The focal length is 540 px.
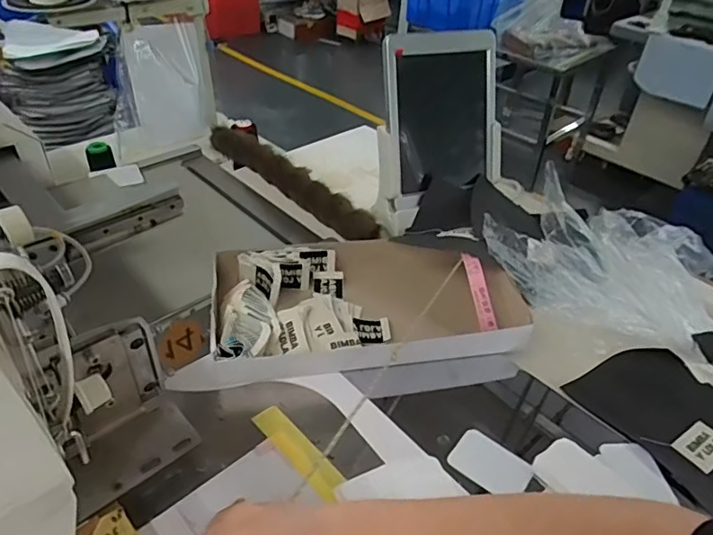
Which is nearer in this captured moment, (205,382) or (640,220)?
(205,382)

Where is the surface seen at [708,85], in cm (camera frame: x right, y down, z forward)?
(108.7, -56.2, 167.5)

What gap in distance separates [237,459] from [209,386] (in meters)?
0.080

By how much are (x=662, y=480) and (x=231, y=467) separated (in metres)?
0.353

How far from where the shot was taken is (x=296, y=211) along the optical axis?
0.735m

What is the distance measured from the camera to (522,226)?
0.715m

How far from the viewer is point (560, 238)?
0.632m

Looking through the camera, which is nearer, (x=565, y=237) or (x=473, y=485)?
(x=473, y=485)

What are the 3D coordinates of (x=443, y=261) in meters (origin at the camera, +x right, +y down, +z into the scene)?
(0.098, -0.007, 0.606)

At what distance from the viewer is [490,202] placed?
68.5 centimetres

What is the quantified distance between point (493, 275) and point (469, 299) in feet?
0.126

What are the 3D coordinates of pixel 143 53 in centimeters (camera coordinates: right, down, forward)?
(-35.7, -35.9, 90.8)

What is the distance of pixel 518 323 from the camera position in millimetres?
539

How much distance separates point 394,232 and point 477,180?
0.129m

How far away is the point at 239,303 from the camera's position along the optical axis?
53.5 cm

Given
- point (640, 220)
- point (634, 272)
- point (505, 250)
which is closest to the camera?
point (634, 272)

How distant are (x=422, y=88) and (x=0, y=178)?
512 mm

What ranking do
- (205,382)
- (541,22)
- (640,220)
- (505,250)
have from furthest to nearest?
(541,22), (640,220), (505,250), (205,382)

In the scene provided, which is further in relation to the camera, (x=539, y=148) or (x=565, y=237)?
(x=539, y=148)

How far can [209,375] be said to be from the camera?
19.44 inches

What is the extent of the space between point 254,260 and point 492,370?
26.7 centimetres

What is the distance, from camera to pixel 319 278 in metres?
0.605

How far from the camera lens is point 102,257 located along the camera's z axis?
0.558 meters
